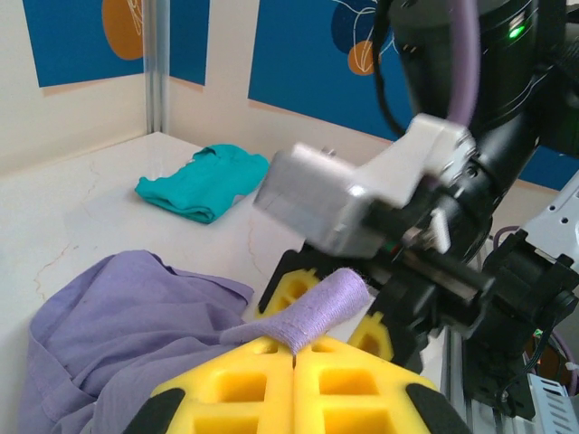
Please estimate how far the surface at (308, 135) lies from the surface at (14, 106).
20.6 inches.
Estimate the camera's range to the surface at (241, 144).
32.6 inches.
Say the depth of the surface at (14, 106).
22.6 inches.
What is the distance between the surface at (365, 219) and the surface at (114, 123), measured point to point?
31.6 inches.
